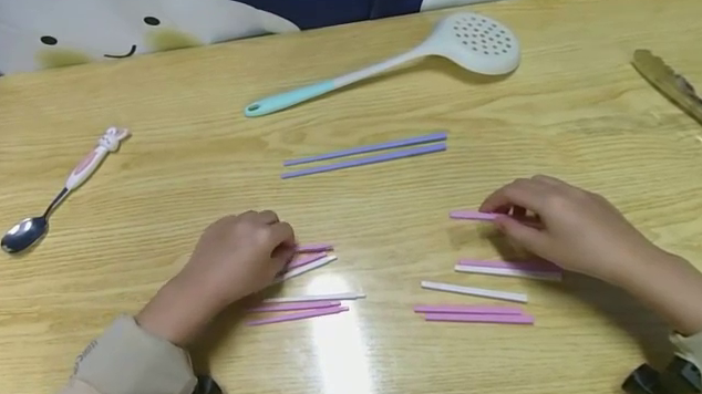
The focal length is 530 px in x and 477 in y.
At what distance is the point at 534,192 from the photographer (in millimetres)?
417

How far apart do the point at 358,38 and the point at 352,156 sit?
17.3 centimetres

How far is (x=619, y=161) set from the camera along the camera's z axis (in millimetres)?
538

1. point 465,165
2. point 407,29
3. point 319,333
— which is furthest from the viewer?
point 407,29

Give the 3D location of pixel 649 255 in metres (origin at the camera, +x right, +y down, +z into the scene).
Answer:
(0.196, 0.042, 0.389)

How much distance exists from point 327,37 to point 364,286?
333 millimetres

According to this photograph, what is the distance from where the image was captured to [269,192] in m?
0.54

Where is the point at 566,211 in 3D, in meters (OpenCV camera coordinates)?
(0.150, 0.010, 0.403)

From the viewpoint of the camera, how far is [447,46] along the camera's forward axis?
56.7 centimetres

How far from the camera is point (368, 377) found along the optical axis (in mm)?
455

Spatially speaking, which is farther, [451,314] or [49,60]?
[49,60]

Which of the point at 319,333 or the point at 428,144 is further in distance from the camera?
the point at 428,144

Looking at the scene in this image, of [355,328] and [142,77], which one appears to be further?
[142,77]

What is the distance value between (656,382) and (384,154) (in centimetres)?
29.3

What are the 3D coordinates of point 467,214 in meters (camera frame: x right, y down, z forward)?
(0.094, 0.015, 0.455)

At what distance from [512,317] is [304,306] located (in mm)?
176

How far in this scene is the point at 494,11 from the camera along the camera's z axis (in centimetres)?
62.5

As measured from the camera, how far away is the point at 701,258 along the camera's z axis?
0.49 metres

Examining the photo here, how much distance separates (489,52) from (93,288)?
0.48 m

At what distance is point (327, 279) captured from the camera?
495mm

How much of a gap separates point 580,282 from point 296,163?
283mm

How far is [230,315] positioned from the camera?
18.77 inches

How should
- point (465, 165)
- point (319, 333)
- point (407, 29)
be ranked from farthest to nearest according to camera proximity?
point (407, 29), point (465, 165), point (319, 333)
